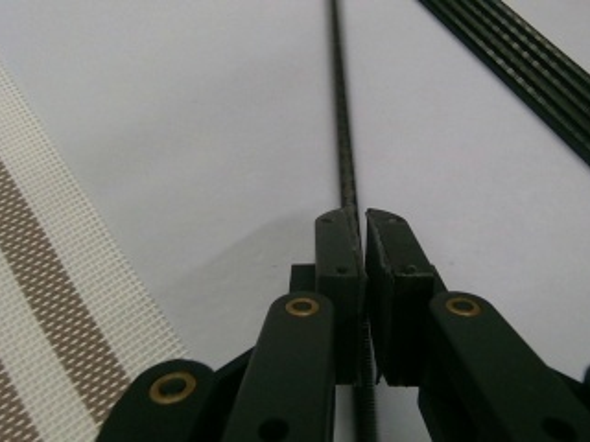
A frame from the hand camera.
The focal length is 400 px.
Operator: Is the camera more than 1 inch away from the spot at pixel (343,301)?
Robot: yes
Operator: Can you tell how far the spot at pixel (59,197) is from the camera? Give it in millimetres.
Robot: 122 millimetres
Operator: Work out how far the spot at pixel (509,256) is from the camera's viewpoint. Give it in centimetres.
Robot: 11.5 centimetres
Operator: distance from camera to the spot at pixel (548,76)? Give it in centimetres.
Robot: 13.3 centimetres
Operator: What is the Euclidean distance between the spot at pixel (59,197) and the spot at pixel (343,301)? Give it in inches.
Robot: 3.7 inches
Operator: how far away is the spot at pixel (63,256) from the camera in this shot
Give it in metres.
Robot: 0.115 metres
